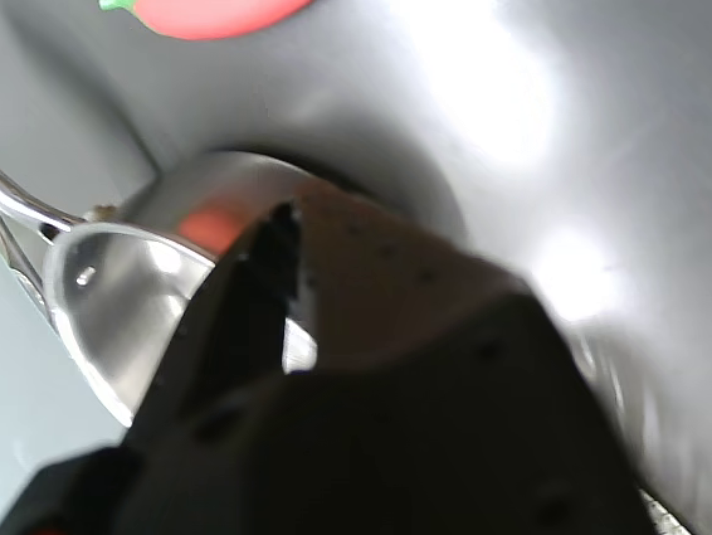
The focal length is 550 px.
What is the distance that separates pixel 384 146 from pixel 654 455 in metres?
0.26

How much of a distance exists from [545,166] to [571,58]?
0.175ft

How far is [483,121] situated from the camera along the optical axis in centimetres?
22.8

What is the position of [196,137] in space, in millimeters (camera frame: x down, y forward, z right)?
(-76, 298, -92)

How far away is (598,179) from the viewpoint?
22.1 centimetres

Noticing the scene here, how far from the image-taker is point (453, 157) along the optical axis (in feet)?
0.80

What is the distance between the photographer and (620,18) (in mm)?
175

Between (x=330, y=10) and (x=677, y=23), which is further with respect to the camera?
(x=330, y=10)

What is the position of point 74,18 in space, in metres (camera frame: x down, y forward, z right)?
(-0.161, 0.275, -0.177)

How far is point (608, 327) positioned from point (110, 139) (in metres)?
0.33

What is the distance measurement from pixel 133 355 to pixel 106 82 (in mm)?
186

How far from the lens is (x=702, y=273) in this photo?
221 mm

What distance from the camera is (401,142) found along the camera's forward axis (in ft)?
0.82

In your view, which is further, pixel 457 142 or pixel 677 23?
pixel 457 142

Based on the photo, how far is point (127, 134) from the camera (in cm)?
32.1

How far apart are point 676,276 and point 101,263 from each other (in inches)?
12.89

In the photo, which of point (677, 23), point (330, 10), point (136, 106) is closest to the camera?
point (677, 23)

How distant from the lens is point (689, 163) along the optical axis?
0.642ft

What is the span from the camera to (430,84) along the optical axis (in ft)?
0.74

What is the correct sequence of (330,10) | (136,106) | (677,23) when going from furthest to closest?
(136,106), (330,10), (677,23)

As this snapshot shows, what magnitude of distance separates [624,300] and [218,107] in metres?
0.24

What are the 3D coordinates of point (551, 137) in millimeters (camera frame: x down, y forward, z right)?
(-57, 220, 86)

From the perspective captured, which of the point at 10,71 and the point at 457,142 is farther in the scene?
the point at 10,71
